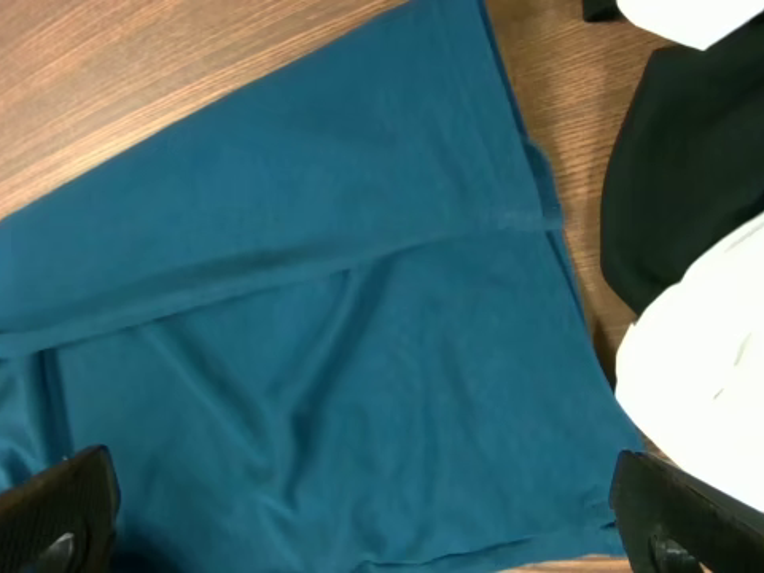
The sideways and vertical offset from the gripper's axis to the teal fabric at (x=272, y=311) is 7.3 centimeters to the left and 9.4 centimeters down.
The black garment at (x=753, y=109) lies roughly 22.8 centimeters from the fingertips.
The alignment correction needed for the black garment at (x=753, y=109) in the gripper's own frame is 15.8 centimeters to the right and 4.9 centimeters up.
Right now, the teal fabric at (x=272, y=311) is 27.4 centimeters from the gripper tips.
